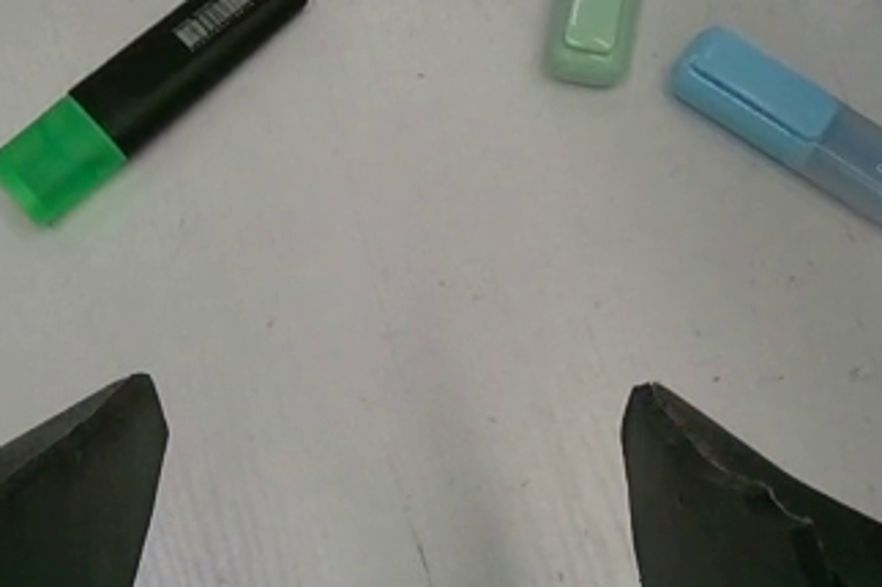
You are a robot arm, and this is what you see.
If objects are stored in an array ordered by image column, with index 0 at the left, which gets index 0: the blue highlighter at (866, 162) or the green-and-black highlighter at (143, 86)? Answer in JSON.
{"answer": "the green-and-black highlighter"}
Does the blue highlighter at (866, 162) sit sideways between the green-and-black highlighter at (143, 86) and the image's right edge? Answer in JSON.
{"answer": "yes"}
